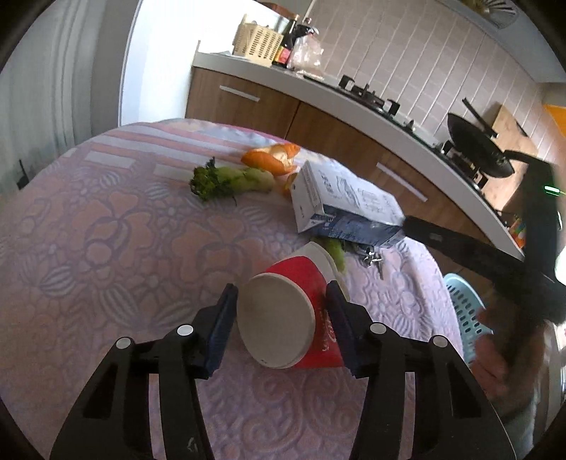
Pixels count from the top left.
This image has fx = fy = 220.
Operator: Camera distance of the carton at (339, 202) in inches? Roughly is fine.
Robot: 7 inches
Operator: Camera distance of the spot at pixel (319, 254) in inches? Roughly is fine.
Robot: 6 inches
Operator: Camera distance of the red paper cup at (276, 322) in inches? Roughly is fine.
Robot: 4 inches
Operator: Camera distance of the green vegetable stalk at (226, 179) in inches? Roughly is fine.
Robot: 8 inches
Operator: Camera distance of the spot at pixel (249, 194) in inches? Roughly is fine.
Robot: 9 inches
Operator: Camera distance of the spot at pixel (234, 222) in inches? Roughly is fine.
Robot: 7 inches
